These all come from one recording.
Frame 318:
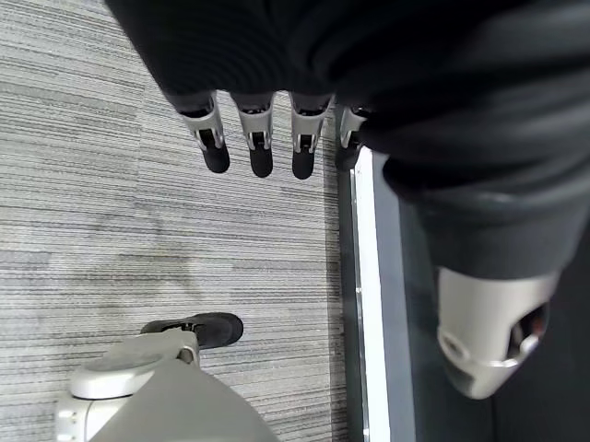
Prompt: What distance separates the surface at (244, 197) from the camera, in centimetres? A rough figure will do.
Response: 67 cm.

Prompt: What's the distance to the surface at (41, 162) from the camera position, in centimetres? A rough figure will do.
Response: 52 cm.

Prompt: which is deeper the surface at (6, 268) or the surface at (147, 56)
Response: The surface at (6, 268).

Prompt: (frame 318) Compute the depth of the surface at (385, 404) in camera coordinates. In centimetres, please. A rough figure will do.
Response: 56 cm.

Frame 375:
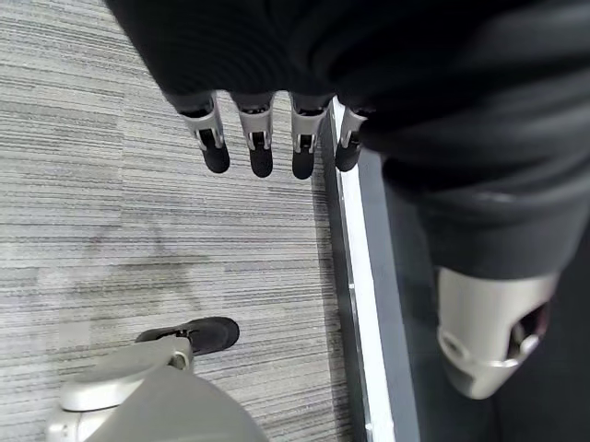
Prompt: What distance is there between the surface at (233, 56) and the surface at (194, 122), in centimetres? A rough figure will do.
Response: 7 cm.

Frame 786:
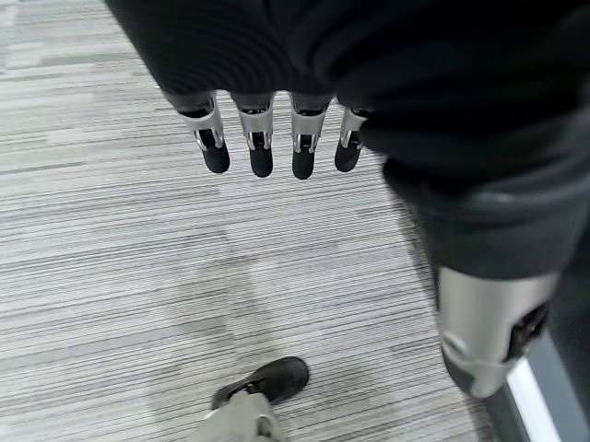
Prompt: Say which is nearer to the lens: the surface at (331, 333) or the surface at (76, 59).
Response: The surface at (331, 333).

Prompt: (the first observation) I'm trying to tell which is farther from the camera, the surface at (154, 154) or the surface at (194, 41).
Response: The surface at (154, 154).

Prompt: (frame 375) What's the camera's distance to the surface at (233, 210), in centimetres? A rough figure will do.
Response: 66 cm.

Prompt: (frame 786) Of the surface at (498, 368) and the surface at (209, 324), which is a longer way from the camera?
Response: The surface at (209, 324).

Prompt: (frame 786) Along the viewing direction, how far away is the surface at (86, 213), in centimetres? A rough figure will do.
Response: 62 cm.

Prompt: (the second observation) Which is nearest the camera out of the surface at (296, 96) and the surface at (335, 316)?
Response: The surface at (296, 96).

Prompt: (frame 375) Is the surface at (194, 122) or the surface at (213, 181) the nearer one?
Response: The surface at (194, 122).

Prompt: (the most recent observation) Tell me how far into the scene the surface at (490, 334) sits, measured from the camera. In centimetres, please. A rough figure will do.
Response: 6 cm.

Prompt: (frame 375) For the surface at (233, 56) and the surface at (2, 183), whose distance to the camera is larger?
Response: The surface at (2, 183).

